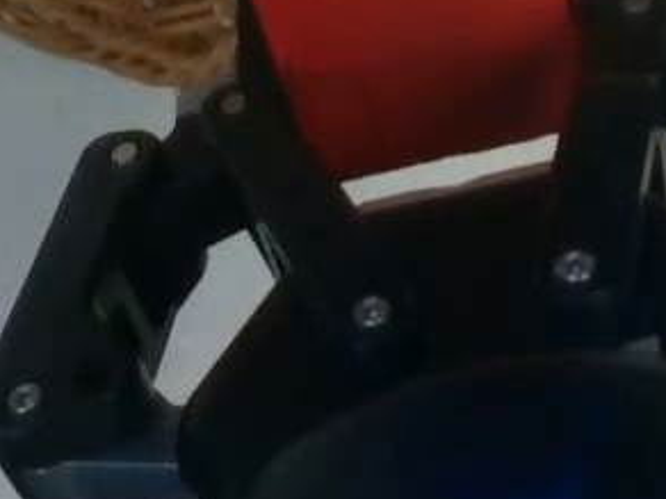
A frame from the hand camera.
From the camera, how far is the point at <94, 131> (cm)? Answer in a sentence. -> The depth is 46.4 cm.
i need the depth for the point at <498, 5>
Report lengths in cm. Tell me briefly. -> Depth: 18.0 cm.
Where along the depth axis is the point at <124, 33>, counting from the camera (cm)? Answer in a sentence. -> I'd say 37.3 cm.
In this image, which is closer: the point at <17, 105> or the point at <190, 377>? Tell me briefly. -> The point at <17, 105>, by the look of it.
